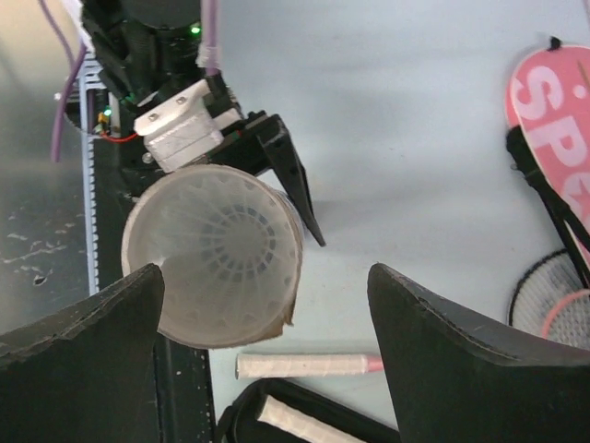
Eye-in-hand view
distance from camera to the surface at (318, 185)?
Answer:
562 mm.
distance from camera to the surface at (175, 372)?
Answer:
473 mm.
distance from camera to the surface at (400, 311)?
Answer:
113 mm.
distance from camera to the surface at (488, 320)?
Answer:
92 mm.
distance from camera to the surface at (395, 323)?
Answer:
118 mm.
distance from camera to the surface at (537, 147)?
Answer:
628 mm.
